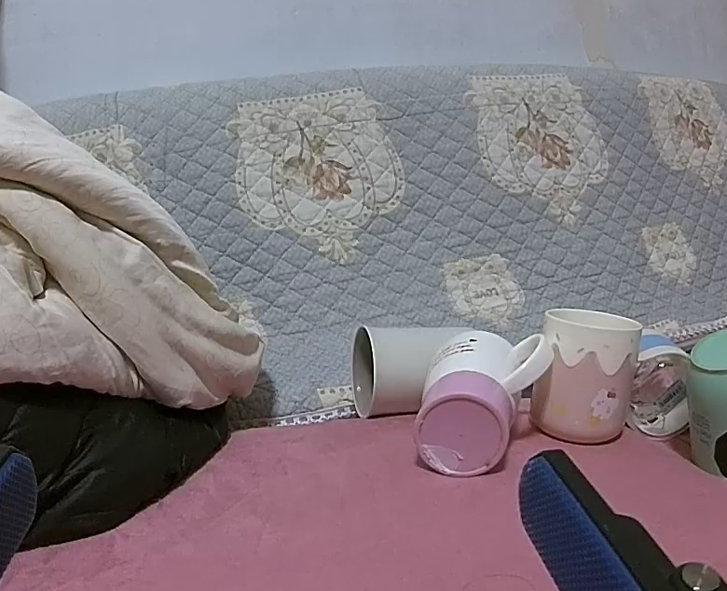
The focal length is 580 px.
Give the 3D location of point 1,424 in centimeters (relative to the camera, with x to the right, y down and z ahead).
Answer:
(-19.8, 7.4, 26.7)

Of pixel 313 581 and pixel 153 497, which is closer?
pixel 313 581

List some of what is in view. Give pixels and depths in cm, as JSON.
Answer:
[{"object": "white cup", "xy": [393, 381], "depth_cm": 46.2}, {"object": "pink-and-white mug", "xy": [468, 409], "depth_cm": 36.0}, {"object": "cream-and-pink cup", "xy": [589, 377], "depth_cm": 40.2}]

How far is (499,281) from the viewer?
648 mm

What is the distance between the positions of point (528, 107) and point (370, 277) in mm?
307

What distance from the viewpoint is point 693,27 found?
0.829 m

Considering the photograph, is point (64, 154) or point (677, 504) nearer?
point (677, 504)

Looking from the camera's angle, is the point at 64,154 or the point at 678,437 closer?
the point at 64,154

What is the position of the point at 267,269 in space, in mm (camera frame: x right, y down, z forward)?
(-103, -28, 613)

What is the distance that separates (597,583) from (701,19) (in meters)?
1.103

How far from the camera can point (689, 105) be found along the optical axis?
0.753 m

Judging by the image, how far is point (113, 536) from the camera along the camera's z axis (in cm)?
28.5

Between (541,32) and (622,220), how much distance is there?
0.310m

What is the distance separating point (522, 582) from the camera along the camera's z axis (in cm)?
24.8

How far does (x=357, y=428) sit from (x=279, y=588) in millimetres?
215

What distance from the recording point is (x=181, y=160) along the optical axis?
23.92 inches

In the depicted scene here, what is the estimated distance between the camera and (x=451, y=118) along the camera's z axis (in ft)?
2.191

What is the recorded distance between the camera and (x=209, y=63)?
2.236ft
